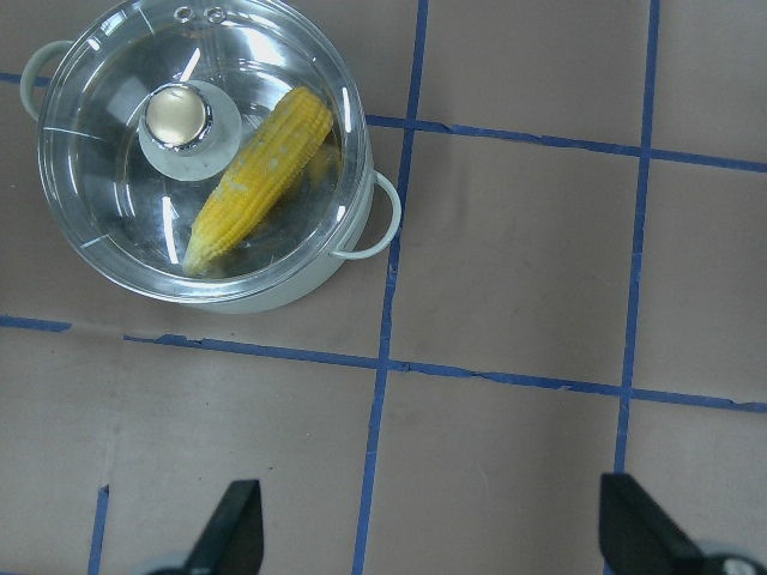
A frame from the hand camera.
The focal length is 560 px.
distance from camera to the corn at (x=265, y=168)? Answer in millimeters. Just the number.

449

In the picture from the camera on the wrist, what's the up/down difference between the lid at (x=126, y=83) and the gripper's direction line? Answer in millimeters. Just the number. Use signs: + is down.

-189

Which side of the fingers is the corn at (x=265, y=168) on, and how far over? Answer in millimeters. Just the number. Use signs: + is right.

-110

From the camera's perspective on the wrist, up or down to point at the corn at (x=265, y=168)?

up

In which direction and by how much should the end effector translate sideways to align with the lid at (x=126, y=83)? Answer in millimeters. Just the number. Count right as positive.

-222

